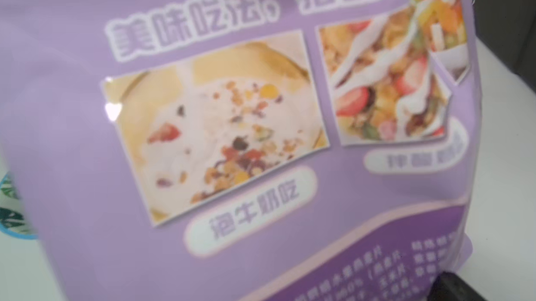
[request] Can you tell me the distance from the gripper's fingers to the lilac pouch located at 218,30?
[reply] Close to 7.9 centimetres.
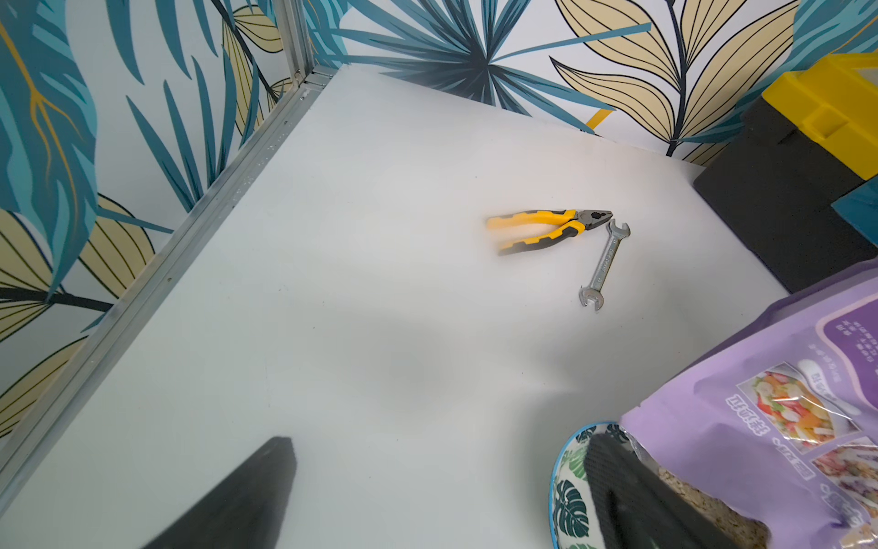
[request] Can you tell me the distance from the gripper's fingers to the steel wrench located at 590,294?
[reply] Close to 31.5 centimetres.
